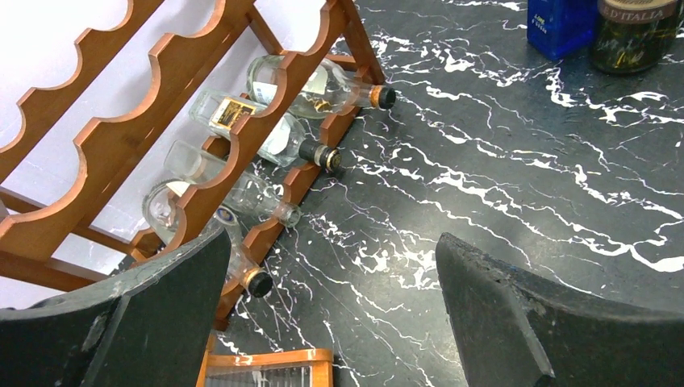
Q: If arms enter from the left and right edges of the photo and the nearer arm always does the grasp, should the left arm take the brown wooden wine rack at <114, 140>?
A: Yes.
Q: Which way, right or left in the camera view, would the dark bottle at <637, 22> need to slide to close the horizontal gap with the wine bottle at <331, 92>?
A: Left.
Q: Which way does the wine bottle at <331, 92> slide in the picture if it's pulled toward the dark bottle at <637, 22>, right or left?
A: Right.
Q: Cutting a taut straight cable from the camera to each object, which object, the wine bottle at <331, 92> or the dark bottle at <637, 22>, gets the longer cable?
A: The wine bottle.
